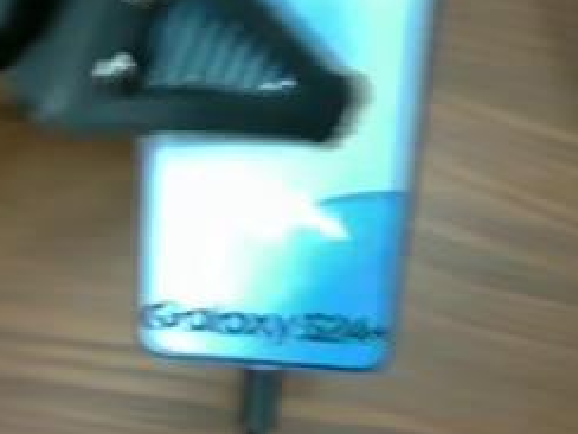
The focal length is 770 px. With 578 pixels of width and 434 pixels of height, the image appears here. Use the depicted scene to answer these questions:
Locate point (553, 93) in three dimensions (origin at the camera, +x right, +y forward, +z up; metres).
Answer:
(0.139, 0.404, 0.065)

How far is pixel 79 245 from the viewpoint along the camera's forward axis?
0.38 m

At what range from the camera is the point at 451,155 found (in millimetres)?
397

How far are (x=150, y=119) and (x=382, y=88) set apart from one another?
6.1cm

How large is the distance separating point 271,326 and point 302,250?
2.3cm

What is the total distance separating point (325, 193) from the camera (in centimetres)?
20.2

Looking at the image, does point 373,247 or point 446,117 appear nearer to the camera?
point 373,247

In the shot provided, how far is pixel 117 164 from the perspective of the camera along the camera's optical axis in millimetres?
389

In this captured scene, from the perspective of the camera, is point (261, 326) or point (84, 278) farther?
point (84, 278)

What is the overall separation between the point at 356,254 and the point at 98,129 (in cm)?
7.6

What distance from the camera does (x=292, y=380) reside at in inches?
14.94

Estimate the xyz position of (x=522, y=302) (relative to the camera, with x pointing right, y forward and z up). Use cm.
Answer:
(11.7, 38.9, -4.2)

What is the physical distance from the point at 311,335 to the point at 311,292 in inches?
0.46

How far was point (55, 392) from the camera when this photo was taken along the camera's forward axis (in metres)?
0.37

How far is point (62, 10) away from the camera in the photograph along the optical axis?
6.50 inches

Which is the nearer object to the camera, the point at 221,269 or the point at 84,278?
the point at 221,269

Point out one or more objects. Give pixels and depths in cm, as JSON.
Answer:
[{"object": "phone", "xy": [278, 209], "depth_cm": 20.3}]

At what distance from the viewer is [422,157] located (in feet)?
1.30
